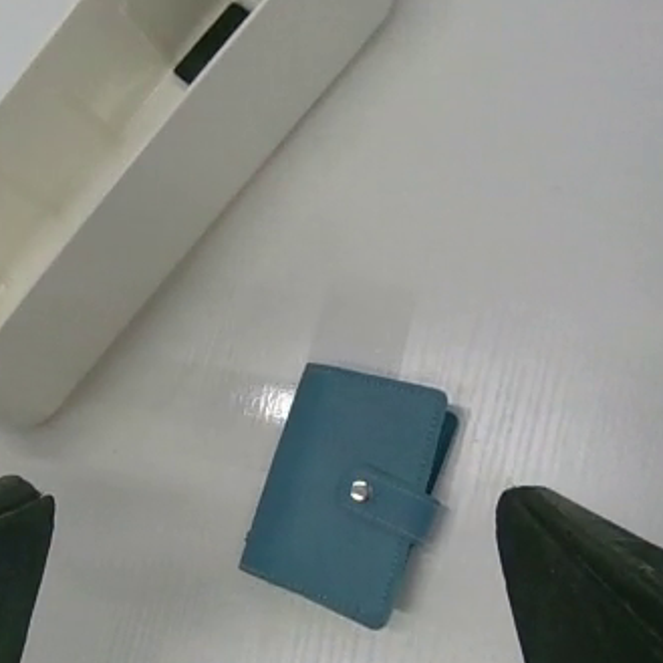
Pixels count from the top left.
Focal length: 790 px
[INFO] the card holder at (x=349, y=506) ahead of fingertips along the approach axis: 10.8 centimeters.
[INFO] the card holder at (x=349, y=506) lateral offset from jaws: 3.1 centimeters to the right.
